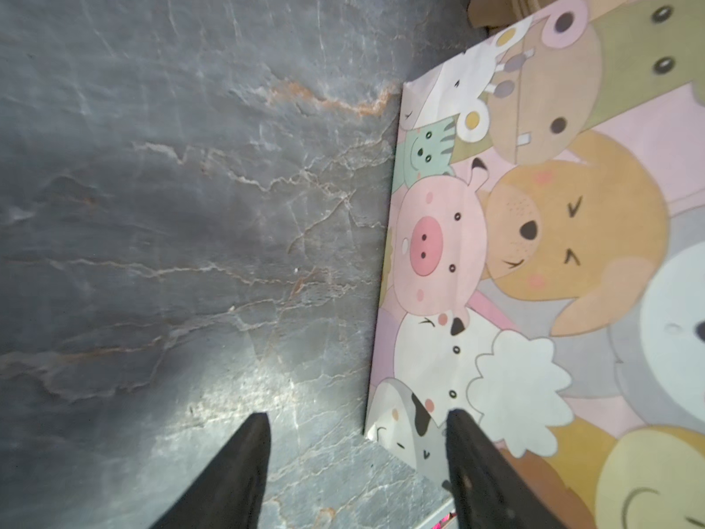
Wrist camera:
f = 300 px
Input: Which object has the greater depth, the paper bag @ (565, 256) or the point at (285, 374)?
Output: the point at (285, 374)
Input: In this picture, how far from the camera is the point at (227, 154)?
Output: about 12.3 centimeters
Input: Work out how far the point at (96, 506) is from the camera's viewpoint.
Output: about 10.0 centimeters
